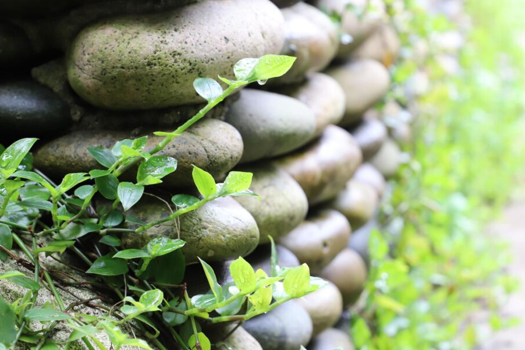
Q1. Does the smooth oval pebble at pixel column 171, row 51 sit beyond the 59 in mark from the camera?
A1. no

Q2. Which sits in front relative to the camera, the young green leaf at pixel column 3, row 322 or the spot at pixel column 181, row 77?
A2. The young green leaf at pixel column 3, row 322 is closest.

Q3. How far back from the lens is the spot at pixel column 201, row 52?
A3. I'd estimate 26.6 in.

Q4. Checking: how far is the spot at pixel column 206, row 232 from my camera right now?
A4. The depth is 25.9 in.

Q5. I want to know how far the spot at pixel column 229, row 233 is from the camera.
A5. 26.2 in.

